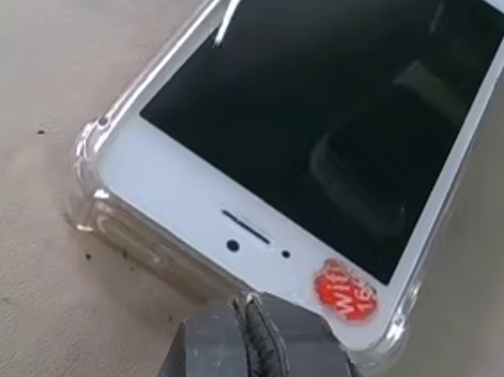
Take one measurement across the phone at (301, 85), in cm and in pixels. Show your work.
True size ≈ 5.8 cm
Endpoints: (181, 30), (464, 159)
Size in the image = √((464 − 181)² + (159 − 30)²) = 311 px
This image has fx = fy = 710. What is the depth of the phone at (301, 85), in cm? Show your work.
Depth = focal length × true size ÷ size in the image = 710 × 5.8 ÷ 311 = 13.2 cm
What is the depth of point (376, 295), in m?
0.115
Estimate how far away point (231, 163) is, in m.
0.118
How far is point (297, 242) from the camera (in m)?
0.116
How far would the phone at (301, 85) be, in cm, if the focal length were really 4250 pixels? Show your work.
Depth = focal length × true size ÷ size in the image = 4250 × 5.8 ÷ 311 = 79.3 cm
